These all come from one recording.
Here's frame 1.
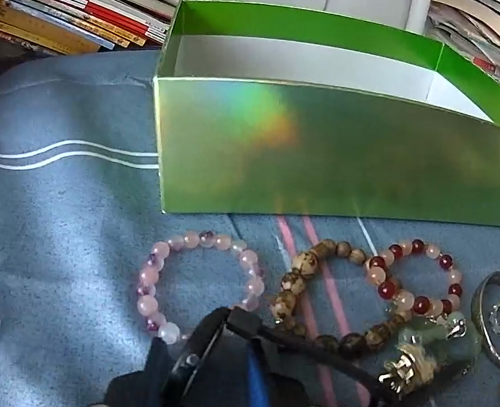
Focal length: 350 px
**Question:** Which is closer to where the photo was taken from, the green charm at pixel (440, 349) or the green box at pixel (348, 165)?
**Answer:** green charm

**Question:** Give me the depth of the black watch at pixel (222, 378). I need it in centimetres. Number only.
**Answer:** 11.7

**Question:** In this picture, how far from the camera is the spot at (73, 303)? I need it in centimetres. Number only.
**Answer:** 12.8

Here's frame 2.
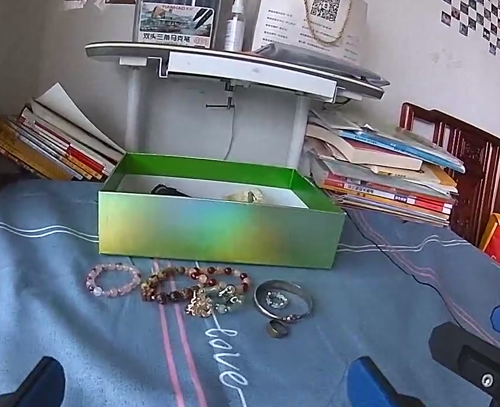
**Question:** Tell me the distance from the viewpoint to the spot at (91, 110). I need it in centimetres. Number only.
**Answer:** 67.6

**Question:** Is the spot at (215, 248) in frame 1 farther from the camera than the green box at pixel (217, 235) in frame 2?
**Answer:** No

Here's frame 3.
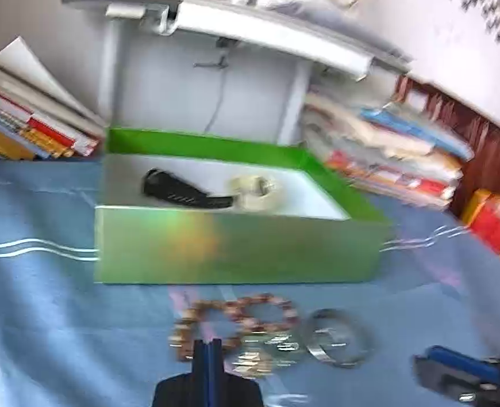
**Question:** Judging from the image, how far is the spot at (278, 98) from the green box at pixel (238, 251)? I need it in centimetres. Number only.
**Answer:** 49.4

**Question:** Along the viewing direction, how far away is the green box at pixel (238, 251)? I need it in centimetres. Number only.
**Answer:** 28.7

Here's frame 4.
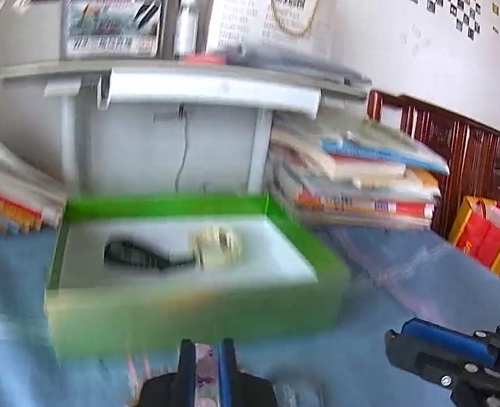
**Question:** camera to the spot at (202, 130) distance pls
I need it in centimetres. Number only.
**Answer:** 67.3

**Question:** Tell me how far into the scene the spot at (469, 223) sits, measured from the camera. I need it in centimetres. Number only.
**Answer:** 87.2

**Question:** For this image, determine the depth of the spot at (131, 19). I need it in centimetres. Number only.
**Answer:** 41.0

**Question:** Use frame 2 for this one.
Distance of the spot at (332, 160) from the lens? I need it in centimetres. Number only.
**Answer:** 63.7

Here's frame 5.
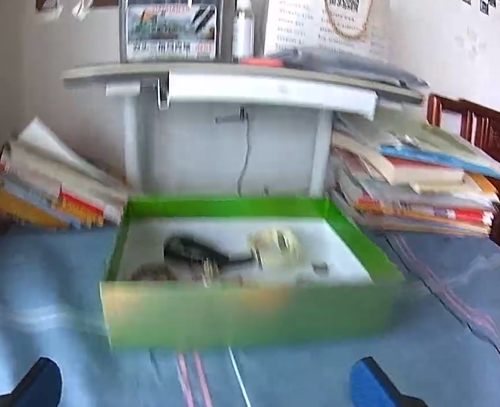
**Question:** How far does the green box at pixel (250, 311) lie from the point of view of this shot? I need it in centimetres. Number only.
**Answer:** 28.5

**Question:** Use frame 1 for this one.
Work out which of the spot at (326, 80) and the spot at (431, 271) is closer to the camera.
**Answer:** spot at (431, 271)

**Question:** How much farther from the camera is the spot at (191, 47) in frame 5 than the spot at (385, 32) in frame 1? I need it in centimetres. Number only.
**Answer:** 14.8

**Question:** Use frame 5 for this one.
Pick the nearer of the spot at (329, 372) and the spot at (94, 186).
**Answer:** spot at (329, 372)

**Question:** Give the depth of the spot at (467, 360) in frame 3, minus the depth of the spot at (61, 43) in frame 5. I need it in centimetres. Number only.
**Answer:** -33.5

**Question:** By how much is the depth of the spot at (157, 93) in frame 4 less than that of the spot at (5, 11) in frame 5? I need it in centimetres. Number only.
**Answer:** 11.5

